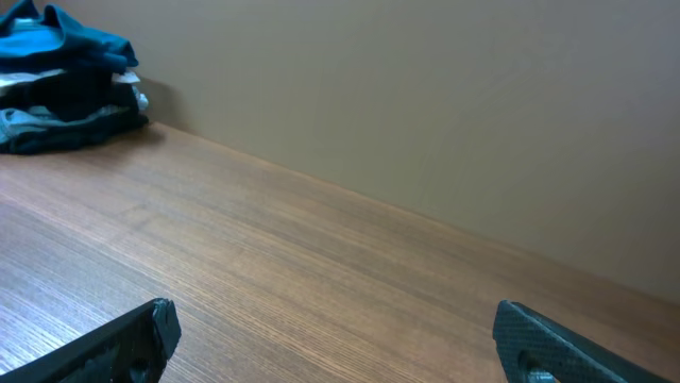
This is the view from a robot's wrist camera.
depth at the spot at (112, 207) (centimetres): 45.5
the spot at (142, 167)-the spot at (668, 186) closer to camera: spot at (668, 186)
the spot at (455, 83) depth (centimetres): 52.9
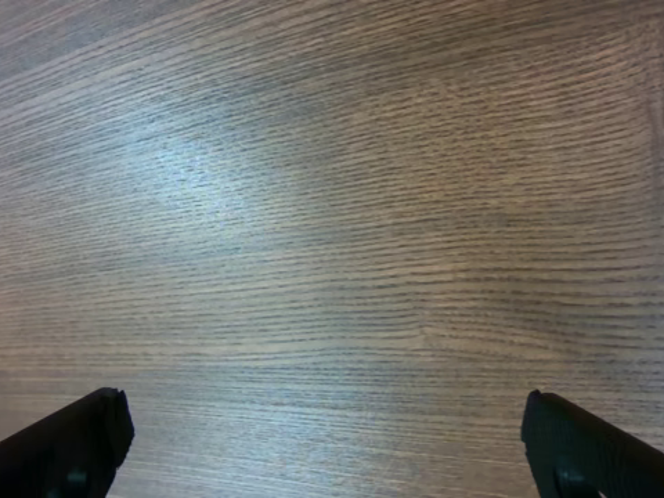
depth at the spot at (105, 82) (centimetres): 19.6
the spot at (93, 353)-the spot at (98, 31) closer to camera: spot at (98, 31)
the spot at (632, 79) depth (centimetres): 13.1
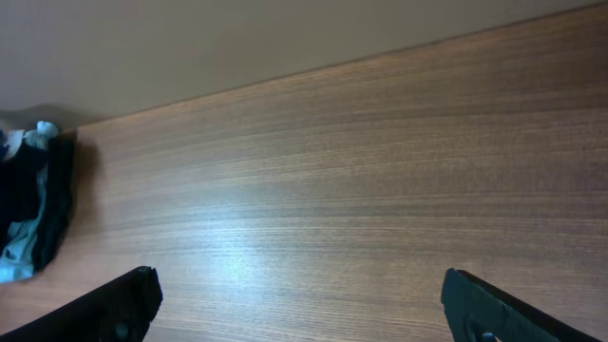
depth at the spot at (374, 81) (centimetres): 43.8
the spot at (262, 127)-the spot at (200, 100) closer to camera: spot at (262, 127)
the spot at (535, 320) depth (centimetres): 6.2
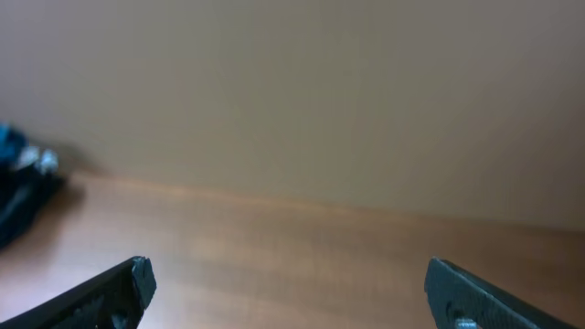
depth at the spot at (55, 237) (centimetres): 57.3
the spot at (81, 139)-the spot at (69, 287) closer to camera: spot at (69, 287)
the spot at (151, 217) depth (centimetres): 61.1
